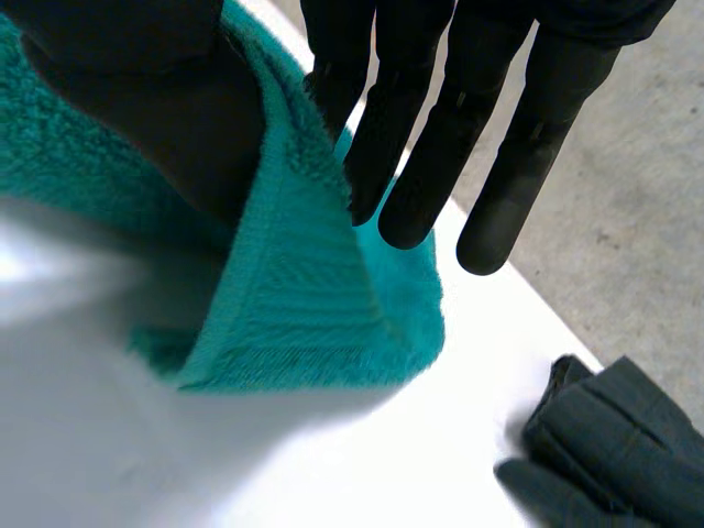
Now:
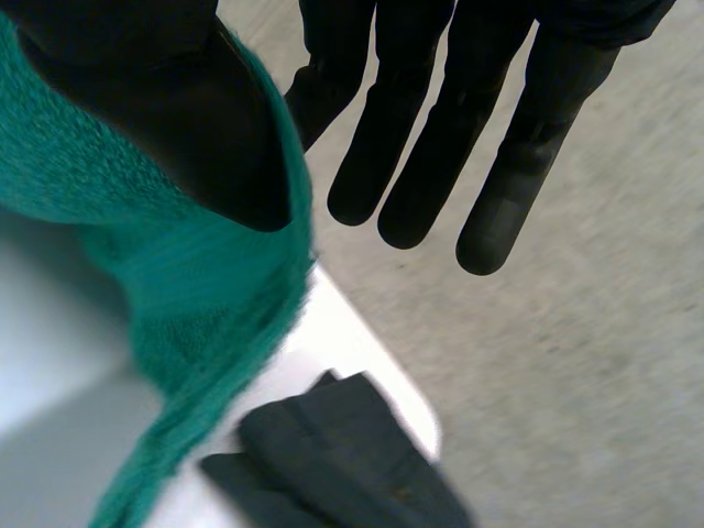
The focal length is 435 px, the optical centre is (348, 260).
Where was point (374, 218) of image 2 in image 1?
[565, 181]
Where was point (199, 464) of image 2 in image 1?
[497, 474]
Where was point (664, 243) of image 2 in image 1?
out of view
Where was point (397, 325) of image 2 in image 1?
[597, 311]
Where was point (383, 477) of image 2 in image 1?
out of view
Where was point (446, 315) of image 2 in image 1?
[668, 296]
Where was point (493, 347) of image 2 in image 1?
out of view
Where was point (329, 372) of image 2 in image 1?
[571, 359]
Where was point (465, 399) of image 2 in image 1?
[699, 406]
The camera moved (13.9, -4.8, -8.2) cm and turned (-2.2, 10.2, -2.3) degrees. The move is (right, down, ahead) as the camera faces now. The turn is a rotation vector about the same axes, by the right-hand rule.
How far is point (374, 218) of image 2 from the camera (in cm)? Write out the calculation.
In image 1: (565, 181)
Lens distortion: small
Corrected for the turn = (565, 181) rotated by (2.2, -10.2, 2.3) degrees = (480, 176)
Shift in x = 480 - 374 = 106 px
Pixels from centre = 480 - 348 = 132 px
Depth = (focal length * move right - pixels from centre * move ahead) / shift = (435 * 13.9 - 132 * (-8.2)) / 106 = (6046.5 - (-1082.4)) / 106 = 7128.9 / 106 = 67.3 cm
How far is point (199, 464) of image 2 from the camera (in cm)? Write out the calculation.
In image 1: (497, 474)
Lens distortion: small
Corrected for the turn = (497, 474) rotated by (2.2, -10.2, 2.3) degrees = (405, 449)
Shift in x = 405 - 199 = 206 px
Pixels from centre = 405 - 348 = 57 px
Depth = (focal length * move right - pixels from centre * move ahead) / shift = (435 * 13.9 - 57 * (-8.2)) / 206 = (6046.5 - (-467.4)) / 206 = 6513.9 / 206 = 31.6 cm
